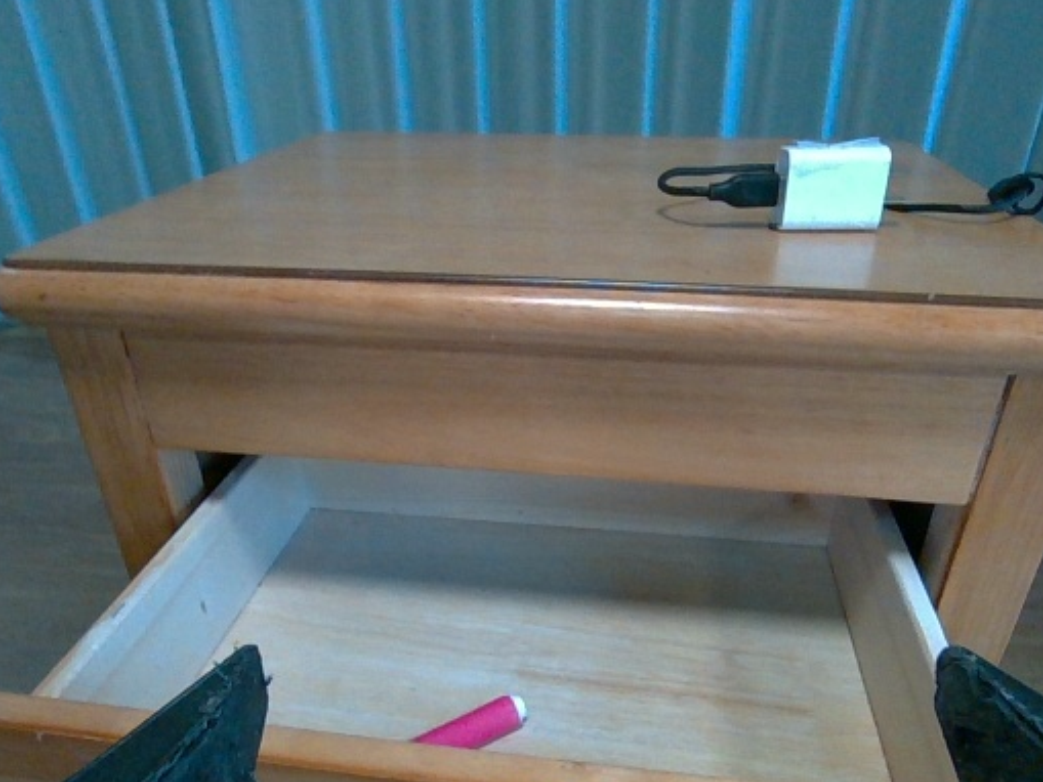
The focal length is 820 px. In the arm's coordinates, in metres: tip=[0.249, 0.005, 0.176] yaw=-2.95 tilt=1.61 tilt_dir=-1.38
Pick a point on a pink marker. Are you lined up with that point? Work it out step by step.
Pink marker: at (472, 723)
Spot straight below the gripper: below the image
Error right in the image ~ -0.035 m
Error up in the image ~ 0.193 m
Image right, in the arm's axes = (cos(yaw), sin(yaw)) = (cos(-2.95), sin(-2.95)) = (-0.982, -0.190)
Image up, in the arm's axes = (-sin(yaw), cos(yaw)) = (0.190, -0.982)
Move = error right * image right + error up * image up = -0.035 * (-0.982, -0.190) + 0.193 * (0.190, -0.982) = (0.071, -0.183) m
New position = tip + move = (0.249, 0.005) + (0.071, -0.183) = (0.320, -0.178) m
Length of the move = sqrt(0.071**2 + (-0.183)**2) = 0.196 m
Lined up (within 0.02 m)? 0.196 >= 0.02, so no
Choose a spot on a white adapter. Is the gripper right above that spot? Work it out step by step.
White adapter: at (828, 185)
Spot straight below the gripper: below the image
Error right in the image ~ 0.128 m
Error up in the image ~ 0.295 m
Image right, in the arm's axes = (cos(yaw), sin(yaw)) = (cos(-2.95), sin(-2.95)) = (-0.982, -0.190)
Image up, in the arm's axes = (-sin(yaw), cos(yaw)) = (0.190, -0.982)
Move = error right * image right + error up * image up = 0.128 * (-0.982, -0.190) + 0.295 * (0.190, -0.982) = (-0.070, -0.314) m
New position = tip + move = (0.249, 0.005) + (-0.070, -0.314) = (0.179, -0.309) m
Length of the move = sqrt((-0.070)**2 + (-0.314)**2) = 0.322 m
Lined up (within 0.02 m)? 0.322 >= 0.02, so no
